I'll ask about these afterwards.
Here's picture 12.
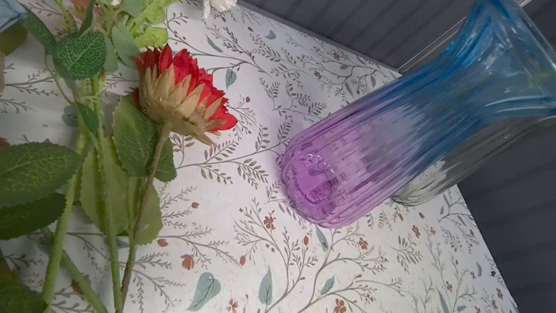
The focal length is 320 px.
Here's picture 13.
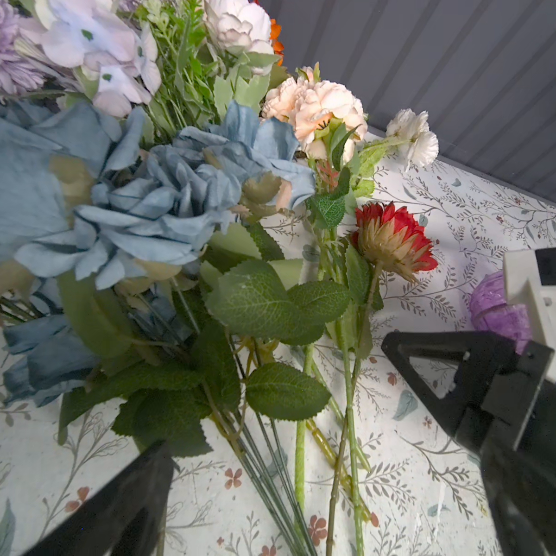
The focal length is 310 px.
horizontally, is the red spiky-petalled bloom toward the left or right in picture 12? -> left
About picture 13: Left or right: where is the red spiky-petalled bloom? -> right
